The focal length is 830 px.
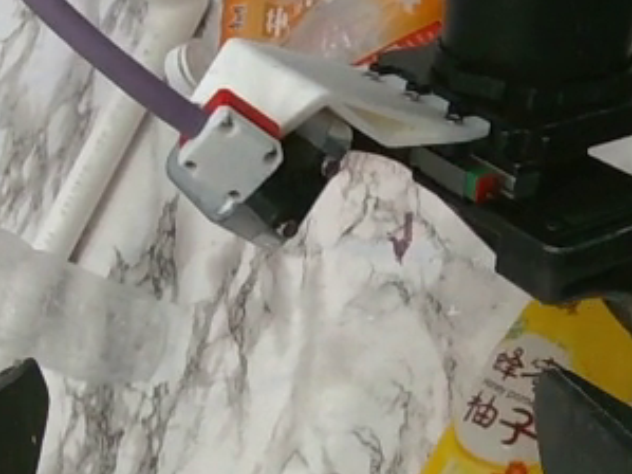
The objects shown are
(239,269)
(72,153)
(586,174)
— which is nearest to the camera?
(586,174)

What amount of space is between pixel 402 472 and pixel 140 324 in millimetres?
180

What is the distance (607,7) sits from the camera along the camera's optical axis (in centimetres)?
22.0

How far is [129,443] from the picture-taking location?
48.9cm

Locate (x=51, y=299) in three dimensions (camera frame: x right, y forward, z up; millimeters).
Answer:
(-135, 424, -32)

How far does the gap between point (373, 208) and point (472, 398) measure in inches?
5.86

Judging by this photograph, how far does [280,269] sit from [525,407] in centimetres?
19.4

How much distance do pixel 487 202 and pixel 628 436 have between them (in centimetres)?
11.7

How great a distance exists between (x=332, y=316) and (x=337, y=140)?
0.23m

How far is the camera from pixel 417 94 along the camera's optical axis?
0.24 meters

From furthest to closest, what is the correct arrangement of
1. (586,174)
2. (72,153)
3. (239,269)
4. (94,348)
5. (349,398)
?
(72,153) > (239,269) > (94,348) > (349,398) > (586,174)

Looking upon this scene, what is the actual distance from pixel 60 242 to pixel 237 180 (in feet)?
1.23

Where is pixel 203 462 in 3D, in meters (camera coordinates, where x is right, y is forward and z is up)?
(-0.062, 0.455, -0.126)

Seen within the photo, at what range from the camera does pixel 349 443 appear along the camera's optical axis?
1.353 ft

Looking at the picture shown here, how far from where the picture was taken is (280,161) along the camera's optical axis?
212 millimetres

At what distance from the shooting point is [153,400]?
0.49m

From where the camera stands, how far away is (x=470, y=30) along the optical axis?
9.19 inches

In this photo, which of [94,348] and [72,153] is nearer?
[94,348]

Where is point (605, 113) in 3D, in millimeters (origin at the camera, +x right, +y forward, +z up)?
(79, 228, 34)

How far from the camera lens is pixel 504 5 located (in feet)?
0.73

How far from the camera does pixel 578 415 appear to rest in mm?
124

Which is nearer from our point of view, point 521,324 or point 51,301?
point 521,324

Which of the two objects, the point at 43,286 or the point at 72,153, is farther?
the point at 72,153
